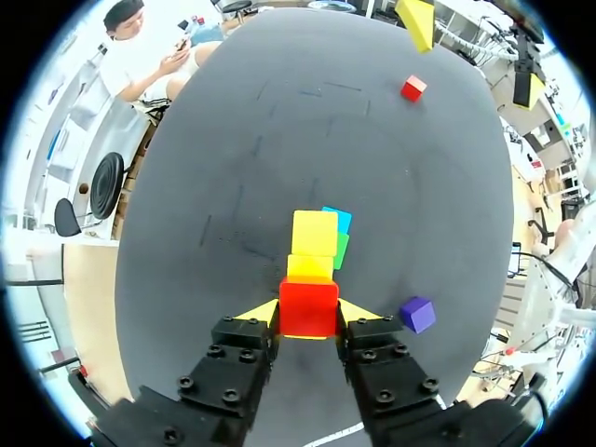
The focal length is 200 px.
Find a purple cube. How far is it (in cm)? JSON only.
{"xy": [416, 314], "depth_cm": 18.1}
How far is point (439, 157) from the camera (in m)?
0.230
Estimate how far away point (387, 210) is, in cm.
22.4
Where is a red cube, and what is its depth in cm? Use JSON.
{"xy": [307, 297], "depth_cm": 10.4}
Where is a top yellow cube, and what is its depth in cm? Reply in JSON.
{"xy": [315, 227], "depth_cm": 13.4}
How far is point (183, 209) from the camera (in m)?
0.229
